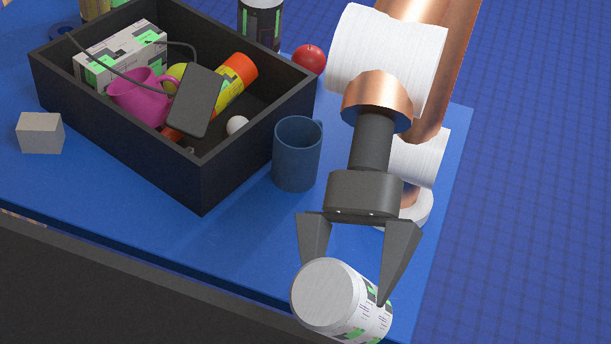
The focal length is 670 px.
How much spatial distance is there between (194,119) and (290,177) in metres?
0.185

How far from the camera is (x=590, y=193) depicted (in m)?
2.199

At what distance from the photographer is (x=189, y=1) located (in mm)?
2749

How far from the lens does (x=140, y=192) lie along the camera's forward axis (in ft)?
3.633

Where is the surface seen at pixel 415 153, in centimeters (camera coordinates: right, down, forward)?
(16.4, -2.8, 99.5)

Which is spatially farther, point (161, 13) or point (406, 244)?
point (161, 13)

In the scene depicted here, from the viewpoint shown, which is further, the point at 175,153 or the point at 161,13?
the point at 161,13

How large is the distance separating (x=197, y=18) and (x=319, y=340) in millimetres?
733

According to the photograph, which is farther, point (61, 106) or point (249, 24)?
point (249, 24)

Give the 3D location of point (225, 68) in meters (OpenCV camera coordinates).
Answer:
(-0.142, -0.183, 1.180)

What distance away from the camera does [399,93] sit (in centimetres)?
66.9

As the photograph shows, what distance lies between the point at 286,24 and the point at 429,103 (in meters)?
1.828

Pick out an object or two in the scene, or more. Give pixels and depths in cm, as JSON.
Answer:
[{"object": "can", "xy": [338, 302], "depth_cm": 57.6}, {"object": "box", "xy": [122, 55], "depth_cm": 119.1}, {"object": "block", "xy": [40, 132], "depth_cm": 111.1}]

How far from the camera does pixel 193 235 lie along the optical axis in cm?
105.7

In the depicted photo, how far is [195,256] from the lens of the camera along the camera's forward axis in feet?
3.380

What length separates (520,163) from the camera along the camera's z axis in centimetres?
226.6

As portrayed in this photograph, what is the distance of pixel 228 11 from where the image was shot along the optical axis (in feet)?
8.942

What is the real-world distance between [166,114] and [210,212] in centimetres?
19.4
